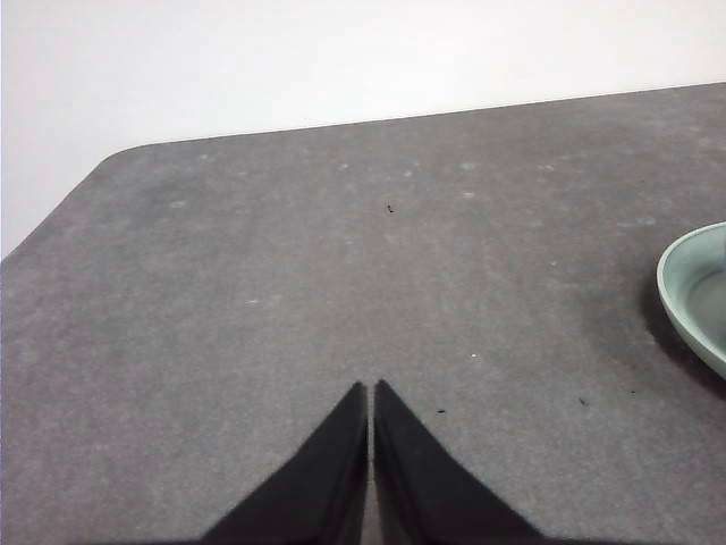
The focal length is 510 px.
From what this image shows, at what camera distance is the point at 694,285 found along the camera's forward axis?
0.339 meters

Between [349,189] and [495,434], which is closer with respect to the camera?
[495,434]

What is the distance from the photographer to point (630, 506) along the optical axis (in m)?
0.219

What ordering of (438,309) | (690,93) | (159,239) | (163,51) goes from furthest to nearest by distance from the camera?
(690,93) → (163,51) → (159,239) → (438,309)

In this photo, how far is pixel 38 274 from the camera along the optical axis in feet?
1.390

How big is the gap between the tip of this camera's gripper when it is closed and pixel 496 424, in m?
0.157

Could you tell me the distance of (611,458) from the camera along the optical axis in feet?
0.784

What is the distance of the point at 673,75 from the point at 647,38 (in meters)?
0.070

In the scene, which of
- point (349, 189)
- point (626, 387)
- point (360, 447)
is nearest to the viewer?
point (360, 447)

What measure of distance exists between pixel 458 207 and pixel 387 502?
38.9 cm

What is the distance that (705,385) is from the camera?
271mm

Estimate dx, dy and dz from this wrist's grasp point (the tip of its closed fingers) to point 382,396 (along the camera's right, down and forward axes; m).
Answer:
(0.002, -0.002, -0.006)

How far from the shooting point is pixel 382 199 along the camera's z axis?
49.4cm

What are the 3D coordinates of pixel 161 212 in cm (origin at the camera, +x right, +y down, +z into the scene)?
(-20.5, -5.9, 50.6)

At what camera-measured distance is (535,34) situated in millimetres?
662

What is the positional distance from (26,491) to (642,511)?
281 mm

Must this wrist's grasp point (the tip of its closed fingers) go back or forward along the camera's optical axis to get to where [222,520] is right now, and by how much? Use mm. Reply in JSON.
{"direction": "back", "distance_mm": 52}

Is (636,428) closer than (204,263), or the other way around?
(636,428)

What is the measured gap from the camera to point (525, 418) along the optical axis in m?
0.262

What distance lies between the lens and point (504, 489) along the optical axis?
0.753ft

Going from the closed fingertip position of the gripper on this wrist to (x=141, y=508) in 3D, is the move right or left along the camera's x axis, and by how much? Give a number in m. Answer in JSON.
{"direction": "left", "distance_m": 0.106}

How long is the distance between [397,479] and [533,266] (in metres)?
0.317

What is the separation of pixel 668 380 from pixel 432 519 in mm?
255

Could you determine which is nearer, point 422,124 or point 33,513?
point 33,513

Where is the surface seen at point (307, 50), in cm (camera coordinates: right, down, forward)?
(-8.0, -27.9, 64.8)

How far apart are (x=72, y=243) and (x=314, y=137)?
0.318m

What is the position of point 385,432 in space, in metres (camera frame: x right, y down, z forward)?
(0.003, 0.030, 0.097)
